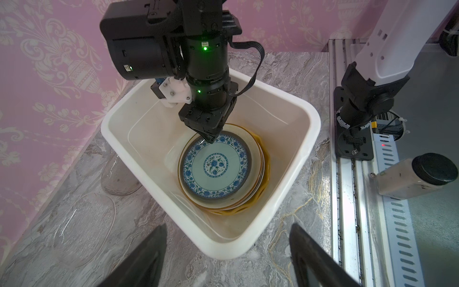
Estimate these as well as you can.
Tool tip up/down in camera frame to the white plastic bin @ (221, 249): down
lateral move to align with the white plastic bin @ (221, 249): left by 0.7 cm
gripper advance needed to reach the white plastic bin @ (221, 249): 4.1 cm
